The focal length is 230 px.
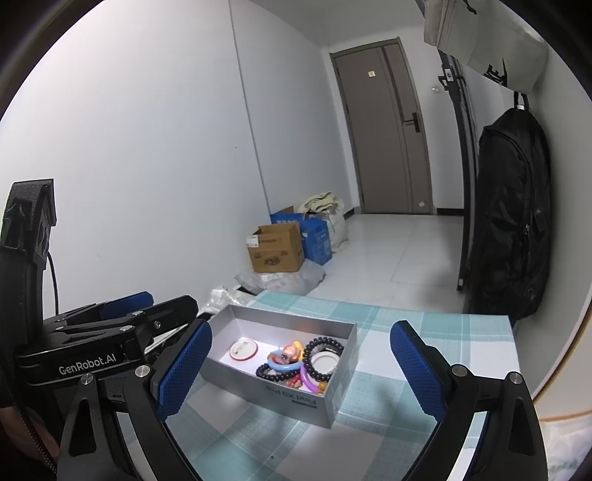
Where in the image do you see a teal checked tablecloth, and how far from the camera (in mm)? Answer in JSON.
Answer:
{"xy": [426, 333], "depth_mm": 258}

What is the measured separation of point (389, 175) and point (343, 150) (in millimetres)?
572

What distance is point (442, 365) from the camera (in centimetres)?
6.0

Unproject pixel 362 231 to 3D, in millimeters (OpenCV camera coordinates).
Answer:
(536, -234, 1989)

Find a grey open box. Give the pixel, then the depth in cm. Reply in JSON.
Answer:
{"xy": [281, 396], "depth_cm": 17.2}

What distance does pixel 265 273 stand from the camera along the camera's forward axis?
120.9 centimetres

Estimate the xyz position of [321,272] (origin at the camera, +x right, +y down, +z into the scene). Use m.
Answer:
(0.110, 0.084, 1.279)

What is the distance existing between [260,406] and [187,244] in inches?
37.10

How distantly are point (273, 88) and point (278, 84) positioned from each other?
0.088 meters

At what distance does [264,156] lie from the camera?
52.77 inches

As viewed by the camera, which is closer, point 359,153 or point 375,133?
point 375,133

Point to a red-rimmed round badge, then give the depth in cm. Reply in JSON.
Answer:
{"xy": [243, 350], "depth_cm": 29.3}

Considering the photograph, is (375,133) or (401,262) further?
(375,133)

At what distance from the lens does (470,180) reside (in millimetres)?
681

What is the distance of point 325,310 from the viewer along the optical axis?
36.0 centimetres

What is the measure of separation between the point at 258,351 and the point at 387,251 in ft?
4.536

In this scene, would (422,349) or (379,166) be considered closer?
(422,349)

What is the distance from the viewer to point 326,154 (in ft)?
6.540

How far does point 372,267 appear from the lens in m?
1.337

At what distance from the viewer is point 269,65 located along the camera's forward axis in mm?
1234
